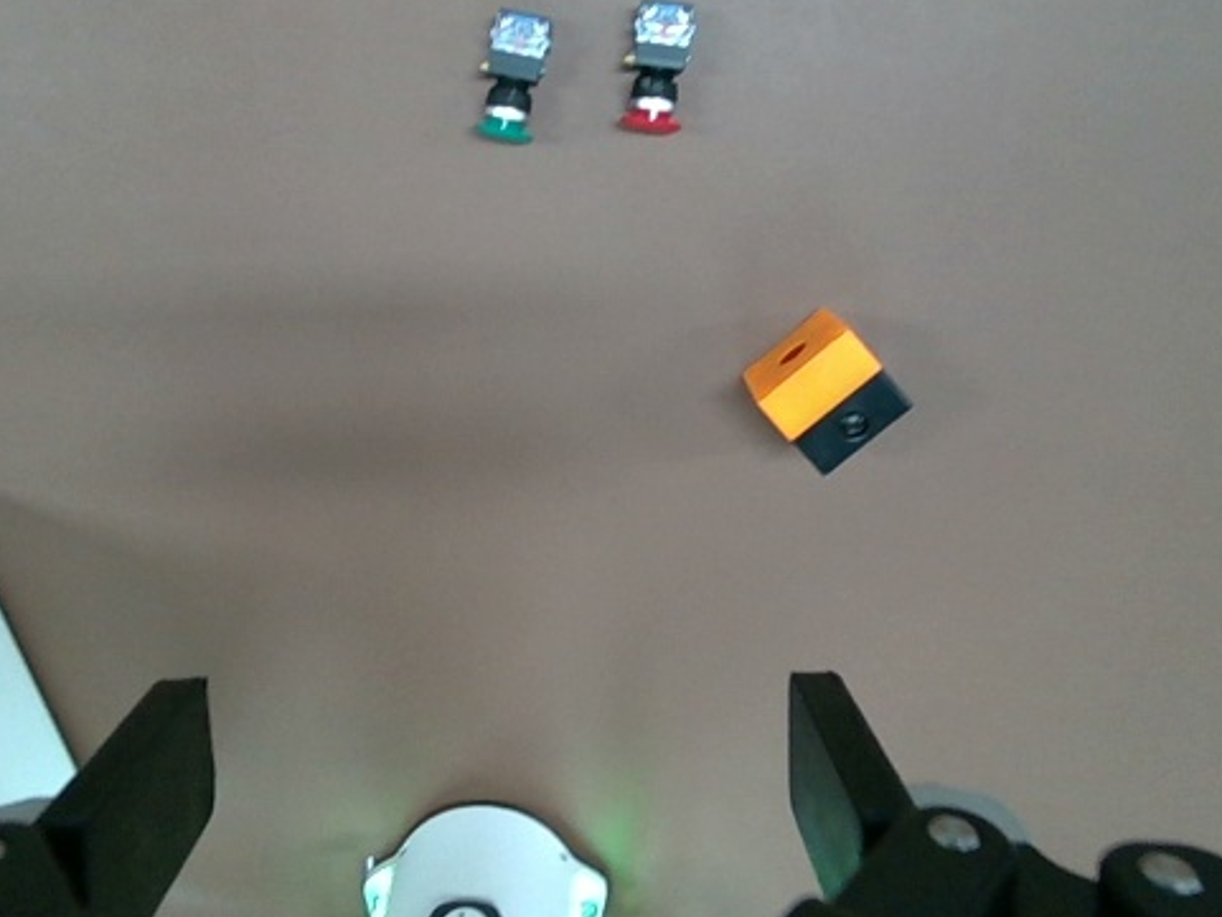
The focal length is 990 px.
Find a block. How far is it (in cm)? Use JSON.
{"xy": [821, 387], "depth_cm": 59.7}
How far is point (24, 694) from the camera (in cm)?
72.8
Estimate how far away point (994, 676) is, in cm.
71.9
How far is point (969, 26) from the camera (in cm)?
62.4
